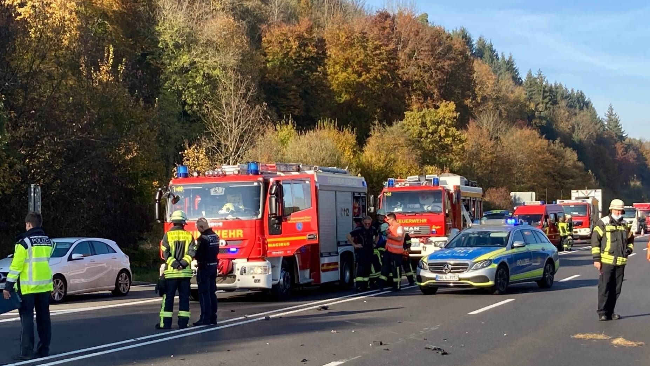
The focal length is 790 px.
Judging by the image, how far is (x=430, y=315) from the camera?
45.1 ft

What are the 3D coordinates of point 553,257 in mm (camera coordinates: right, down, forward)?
(5453, 1785, 18953)

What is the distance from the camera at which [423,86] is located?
65.9 meters

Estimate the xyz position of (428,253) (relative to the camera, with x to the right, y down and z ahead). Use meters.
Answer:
(3.19, 2.17, 24.36)

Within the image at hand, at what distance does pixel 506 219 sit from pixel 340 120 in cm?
3924

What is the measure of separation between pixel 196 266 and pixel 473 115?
223ft

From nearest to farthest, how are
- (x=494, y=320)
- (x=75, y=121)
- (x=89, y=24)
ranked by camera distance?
1. (x=494, y=320)
2. (x=75, y=121)
3. (x=89, y=24)

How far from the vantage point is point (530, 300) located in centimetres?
1608

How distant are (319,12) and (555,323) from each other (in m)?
66.7

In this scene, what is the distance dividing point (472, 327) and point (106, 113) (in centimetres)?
2125

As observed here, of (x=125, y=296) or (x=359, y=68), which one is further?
(x=359, y=68)

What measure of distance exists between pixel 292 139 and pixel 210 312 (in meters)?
27.3

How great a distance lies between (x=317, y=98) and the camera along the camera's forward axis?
59375 millimetres

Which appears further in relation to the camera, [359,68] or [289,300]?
[359,68]

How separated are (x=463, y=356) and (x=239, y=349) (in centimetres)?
286

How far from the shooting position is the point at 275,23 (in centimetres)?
6288

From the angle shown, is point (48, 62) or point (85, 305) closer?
point (85, 305)

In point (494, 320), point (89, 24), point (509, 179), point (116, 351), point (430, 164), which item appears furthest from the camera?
point (509, 179)

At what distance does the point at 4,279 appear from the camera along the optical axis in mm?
16703

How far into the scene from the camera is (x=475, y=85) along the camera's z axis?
73.9 metres

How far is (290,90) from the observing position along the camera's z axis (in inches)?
2274

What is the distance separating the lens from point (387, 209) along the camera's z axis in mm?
25422

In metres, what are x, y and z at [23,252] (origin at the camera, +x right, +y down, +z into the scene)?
(-3.73, 0.85, 9.80)
